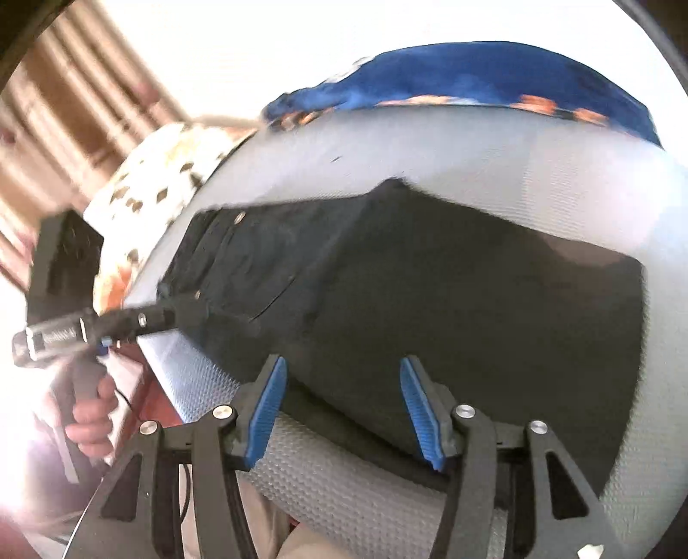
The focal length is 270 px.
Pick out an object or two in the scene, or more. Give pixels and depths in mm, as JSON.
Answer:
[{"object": "floral pillow", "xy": [155, 180], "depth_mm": 518}]

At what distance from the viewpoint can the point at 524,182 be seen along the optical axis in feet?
0.694

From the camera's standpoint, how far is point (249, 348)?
23.0 cm

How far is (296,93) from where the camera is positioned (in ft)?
1.504

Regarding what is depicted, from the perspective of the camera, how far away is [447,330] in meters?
0.171

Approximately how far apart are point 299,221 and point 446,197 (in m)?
0.159

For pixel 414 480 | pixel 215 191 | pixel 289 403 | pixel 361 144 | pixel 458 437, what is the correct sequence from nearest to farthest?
pixel 458 437 < pixel 414 480 < pixel 289 403 < pixel 361 144 < pixel 215 191

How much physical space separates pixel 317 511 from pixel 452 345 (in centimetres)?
15.1

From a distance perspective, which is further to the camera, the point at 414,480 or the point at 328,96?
the point at 328,96

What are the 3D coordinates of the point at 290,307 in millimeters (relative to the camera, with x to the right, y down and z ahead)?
(-47, 14, 235)

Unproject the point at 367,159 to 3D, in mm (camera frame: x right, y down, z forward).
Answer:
(34, -181, 328)

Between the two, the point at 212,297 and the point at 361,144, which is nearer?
the point at 212,297

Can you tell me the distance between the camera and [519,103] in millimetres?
261

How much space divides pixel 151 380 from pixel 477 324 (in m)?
1.486

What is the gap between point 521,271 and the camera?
16.6cm

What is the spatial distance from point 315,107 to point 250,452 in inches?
23.54

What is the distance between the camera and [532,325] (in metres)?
0.145

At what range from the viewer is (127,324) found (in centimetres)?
16.9
